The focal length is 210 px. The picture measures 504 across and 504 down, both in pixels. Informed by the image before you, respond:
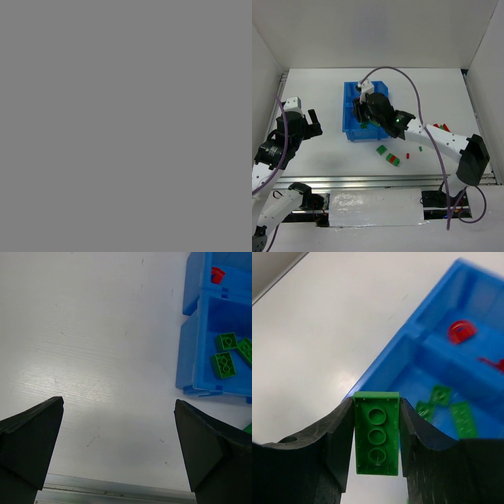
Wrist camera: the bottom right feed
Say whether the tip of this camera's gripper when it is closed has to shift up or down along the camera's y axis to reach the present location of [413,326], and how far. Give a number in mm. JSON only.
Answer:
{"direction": "up", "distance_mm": 96}

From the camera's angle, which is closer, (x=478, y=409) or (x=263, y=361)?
(x=478, y=409)

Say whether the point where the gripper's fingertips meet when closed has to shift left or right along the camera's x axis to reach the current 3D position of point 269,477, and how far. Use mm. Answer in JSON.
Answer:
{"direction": "left", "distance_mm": 24}

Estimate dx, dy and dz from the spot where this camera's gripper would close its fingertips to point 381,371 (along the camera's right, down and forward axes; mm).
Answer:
(6, -29, 168)

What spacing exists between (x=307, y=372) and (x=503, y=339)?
15.75 inches

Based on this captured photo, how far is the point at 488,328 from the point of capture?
1.318 feet

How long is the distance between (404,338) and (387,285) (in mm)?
225

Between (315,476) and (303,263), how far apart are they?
23.62 inches

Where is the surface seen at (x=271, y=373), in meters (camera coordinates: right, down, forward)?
(-0.228, -0.010, 0.448)

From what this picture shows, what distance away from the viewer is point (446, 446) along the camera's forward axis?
67mm

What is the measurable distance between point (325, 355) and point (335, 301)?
0.456 feet

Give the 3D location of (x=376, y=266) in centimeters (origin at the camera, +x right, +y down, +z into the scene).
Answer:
(-0.4, -27.2, 49.7)

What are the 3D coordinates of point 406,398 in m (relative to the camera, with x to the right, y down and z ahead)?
(0.053, 0.038, 0.387)

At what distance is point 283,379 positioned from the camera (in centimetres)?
43.9

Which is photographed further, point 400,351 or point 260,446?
point 400,351

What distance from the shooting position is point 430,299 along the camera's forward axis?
12.58 inches

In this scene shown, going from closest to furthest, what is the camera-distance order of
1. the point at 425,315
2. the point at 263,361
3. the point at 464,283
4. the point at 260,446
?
the point at 260,446 → the point at 425,315 → the point at 464,283 → the point at 263,361

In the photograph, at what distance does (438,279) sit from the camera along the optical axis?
46.0 cm

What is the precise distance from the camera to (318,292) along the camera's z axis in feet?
1.633

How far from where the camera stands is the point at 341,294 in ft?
1.594

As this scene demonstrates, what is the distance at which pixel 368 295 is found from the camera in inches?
18.64

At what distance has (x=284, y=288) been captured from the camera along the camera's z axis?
518mm

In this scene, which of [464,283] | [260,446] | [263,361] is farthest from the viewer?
[263,361]

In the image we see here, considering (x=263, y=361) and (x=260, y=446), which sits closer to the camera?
(x=260, y=446)

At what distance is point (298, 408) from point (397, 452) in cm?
31.7

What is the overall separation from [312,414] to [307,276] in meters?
0.350

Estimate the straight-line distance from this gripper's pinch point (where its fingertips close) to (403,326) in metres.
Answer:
0.192
